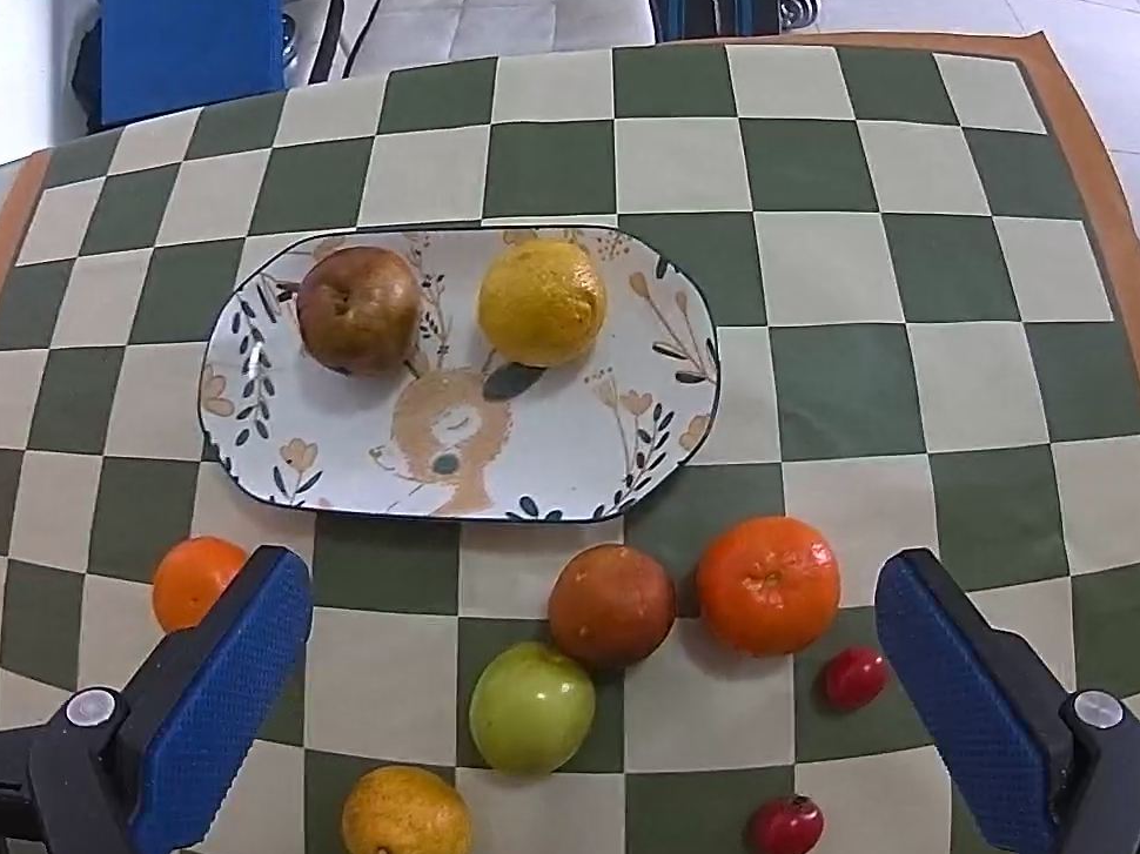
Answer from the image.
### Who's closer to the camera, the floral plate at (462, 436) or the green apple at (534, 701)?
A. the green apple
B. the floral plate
A

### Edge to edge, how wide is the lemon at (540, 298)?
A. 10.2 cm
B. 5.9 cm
B

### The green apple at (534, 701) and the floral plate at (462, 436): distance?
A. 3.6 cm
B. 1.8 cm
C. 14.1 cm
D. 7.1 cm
C

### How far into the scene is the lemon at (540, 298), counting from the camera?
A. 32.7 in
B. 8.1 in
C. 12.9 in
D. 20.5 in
C

